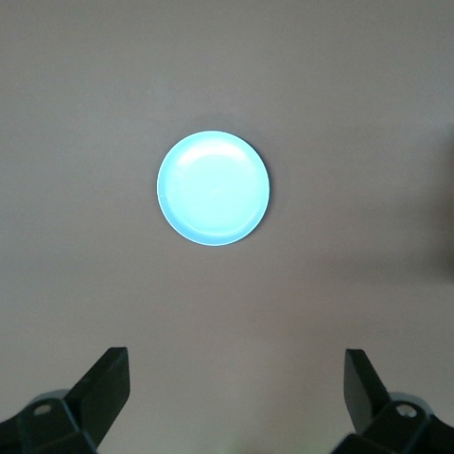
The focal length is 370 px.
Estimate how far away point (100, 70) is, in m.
0.598
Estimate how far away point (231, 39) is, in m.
0.571
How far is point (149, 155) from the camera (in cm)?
61.5
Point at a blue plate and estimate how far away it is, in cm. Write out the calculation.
Location: (213, 179)
Opposite edges: (213, 131), (213, 245)
Span in the image = 245 - 131 = 114 px
Actual span ~ 18.5 cm
Depth = focal length * actual span / span in the image = 370 * 18.5 / 114 = 60.0 cm
